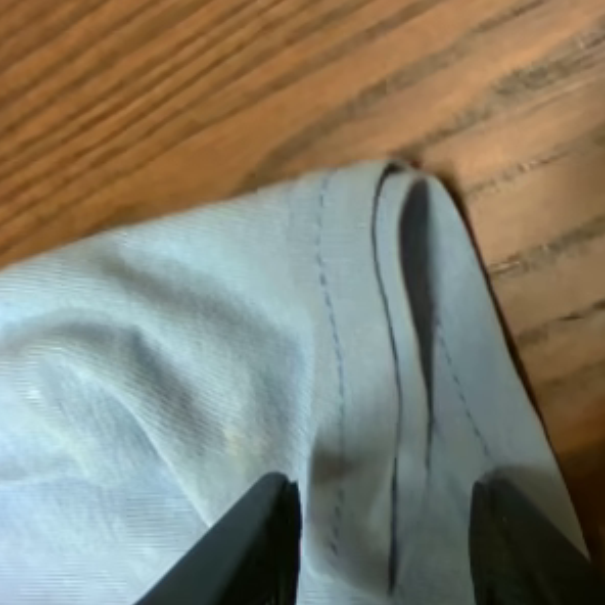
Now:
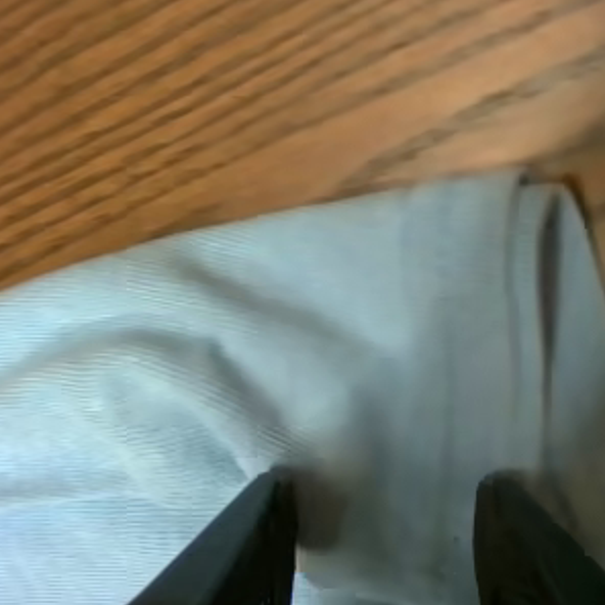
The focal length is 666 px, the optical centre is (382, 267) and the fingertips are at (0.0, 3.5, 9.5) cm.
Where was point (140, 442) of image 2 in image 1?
[76, 427]
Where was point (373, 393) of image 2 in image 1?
[273, 376]
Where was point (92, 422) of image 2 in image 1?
[35, 409]
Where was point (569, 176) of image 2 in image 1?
[445, 161]
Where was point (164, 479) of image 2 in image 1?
[99, 461]
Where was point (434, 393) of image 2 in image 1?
[325, 374]
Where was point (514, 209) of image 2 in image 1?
[377, 198]
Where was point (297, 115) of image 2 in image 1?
[202, 114]
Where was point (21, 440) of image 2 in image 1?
out of view
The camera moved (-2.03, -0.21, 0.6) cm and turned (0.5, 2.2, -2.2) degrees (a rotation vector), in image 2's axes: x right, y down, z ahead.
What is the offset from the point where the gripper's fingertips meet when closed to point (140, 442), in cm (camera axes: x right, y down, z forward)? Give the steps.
Same point in image 1: (76, 427)
Lens distortion: small
With the camera's turn undone = (76, 427) rotated by (-0.5, -2.2, 2.2) degrees = (38, 424)
Disparity in x = 38 - 140 = -102 px
Pixels from centre = 38 - 382 = -344 px
Depth = (focal length × move right - pixels from centre × move ahead) / disparity = (666 × (-2.03) - (-344) × 0.6) / (-102) = (-1351.98 - (-206.4)) / (-102) = -1145.58 / (-102) = 11.2 cm
Right of the camera = (x - centre x) × depth / focal length = (140 - 382) × 11.2 / 666 = -4.1 cm
Down from the camera = (y - centre y) × depth / focal length = (442 - 267) × 11.2 / 666 = 2.9 cm
Offset = (right, down, depth) - fingertips = (-4.1, 2.9, 11.2) - (0.0, 3.5, 9.5) = (-4.1, -0.6, 1.7) cm
If I closed now, would that point be between the fingertips? no
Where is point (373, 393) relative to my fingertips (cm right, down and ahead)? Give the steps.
Same point in image 1: (273, 376)
Lens distortion: small
With the camera's turn undone = (273, 376) rotated by (-0.5, -2.2, 2.2) degrees = (242, 378)
Disparity in x = 242 - 373 = -131 px
Pixels from centre = 242 - 382 = -140 px
Depth = (focal length × move right - pixels from centre × move ahead) / disparity = (666 × (-2.03) - (-140) × 0.6) / (-131) = (-1351.98 - (-84)) / (-131) = -1267.98 / (-131) = 9.7 cm
Right of the camera = (x - centre x) × depth / focal length = (373 - 382) × 9.7 / 666 = -0.1 cm
Down from the camera = (y - centre y) × depth / focal length = (393 - 267) × 9.7 / 666 = 1.8 cm
Offset = (right, down, depth) - fingertips = (-0.1, 1.8, 9.7) - (0.0, 3.5, 9.5) = (-0.1, -1.7, 0.2) cm
If I closed now, would that point be between the fingertips? maybe
